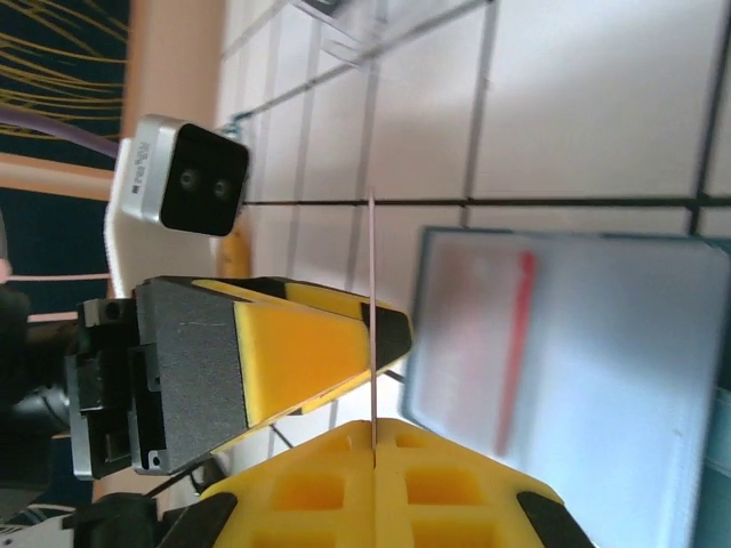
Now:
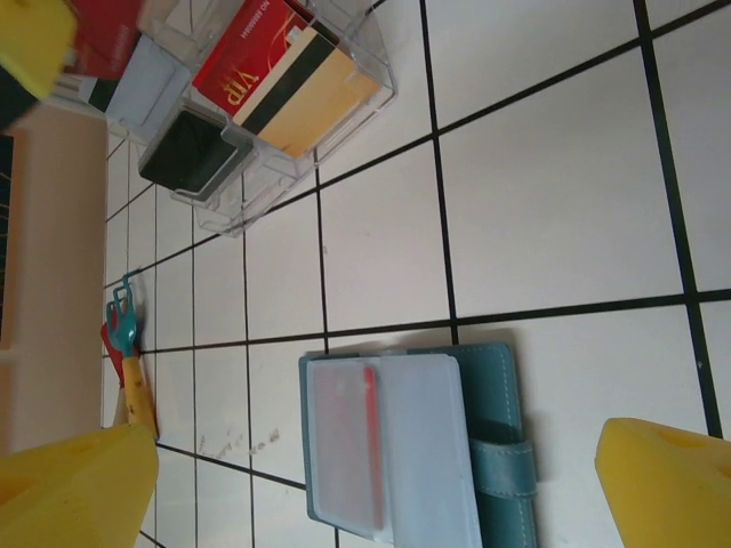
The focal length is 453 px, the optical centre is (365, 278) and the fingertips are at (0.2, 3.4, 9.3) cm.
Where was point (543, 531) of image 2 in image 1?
out of view
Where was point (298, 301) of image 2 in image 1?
[432, 155]
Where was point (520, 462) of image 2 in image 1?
out of view
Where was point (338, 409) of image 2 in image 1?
[469, 299]
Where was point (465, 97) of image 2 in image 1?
out of view
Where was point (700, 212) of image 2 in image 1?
out of view
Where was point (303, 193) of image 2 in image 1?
[467, 4]
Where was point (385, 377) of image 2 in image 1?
[555, 267]
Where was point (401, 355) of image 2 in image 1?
[590, 241]
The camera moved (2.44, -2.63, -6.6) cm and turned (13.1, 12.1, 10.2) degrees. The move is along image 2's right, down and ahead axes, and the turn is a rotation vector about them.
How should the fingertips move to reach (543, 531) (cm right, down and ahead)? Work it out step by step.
Same point in image 1: out of view, so can't triangulate
Depth by eye ≈ 18.7 cm
Right of the camera ≈ 7.4 cm
Down from the camera ≈ 10.6 cm
Offset = (right, down, depth) - fingertips = (7.4, 10.6, 18.7) - (0.2, 3.4, 9.3) = (7.2, 7.2, 9.4) cm
Between the fingers? no
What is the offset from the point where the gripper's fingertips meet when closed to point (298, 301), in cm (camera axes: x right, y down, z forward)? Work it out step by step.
Same point in image 1: (432, 155)
Lens distortion: small
Corrected for the turn = (432, 155) rotated by (-13.1, -12.1, -10.2) degrees = (322, 261)
Disparity in y = 261 - 301 = -40 px
Pixels from centre = 261 - 278 = -17 px
Depth = (focal length · move down - pixels from centre · move ahead) / disparity = (453 · (-2.63) - (-17) · (-6.6)) / (-40) = (-1191.39 - 112.2) / (-40) = -1303.59 / (-40) = 32.6 cm
Right of the camera = (x - centre x) · depth / focal length = (298 - 365) · 32.6 / 453 = -4.8 cm
Down from the camera = (y - centre y) · depth / focal length = (301 - 278) · 32.6 / 453 = 1.7 cm
Offset = (right, down, depth) - fingertips = (-4.8, 1.7, 32.6) - (0.2, 3.4, 9.3) = (-5.0, -1.7, 23.3) cm
Between the fingers? no
